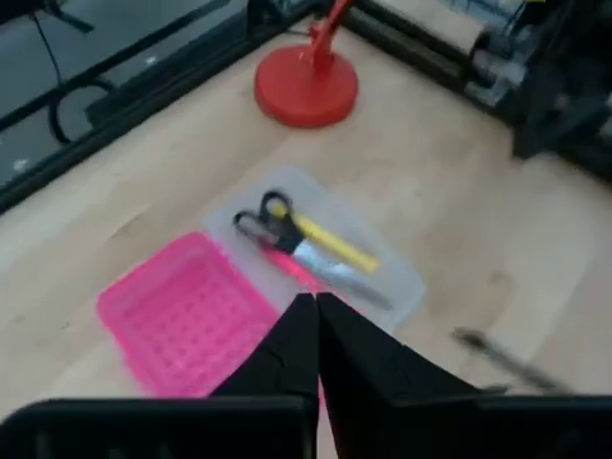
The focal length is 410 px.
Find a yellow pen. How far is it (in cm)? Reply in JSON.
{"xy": [314, 231], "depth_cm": 47.8}
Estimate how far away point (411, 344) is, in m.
0.432
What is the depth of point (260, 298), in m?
0.420
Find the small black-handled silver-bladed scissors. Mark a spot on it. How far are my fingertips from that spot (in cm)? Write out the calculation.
Where the fingertips would meet: at (312, 306), depth ≈ 11.0 cm
Small black-handled silver-bladed scissors: at (268, 228), depth ≈ 47.8 cm
Ahead = object depth - fingertip depth = 47.8 - 11.0 = 36.8 cm
Right of the fingertips ≈ -1.6 cm
Down from the fingertips ≈ -2.5 cm
Distance = sqrt(ahead^2 + right^2 + down^2) = sqrt(36.8^2 + (-1.6)^2 + (-2.5)^2) = 36.9 cm
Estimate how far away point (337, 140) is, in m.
0.569
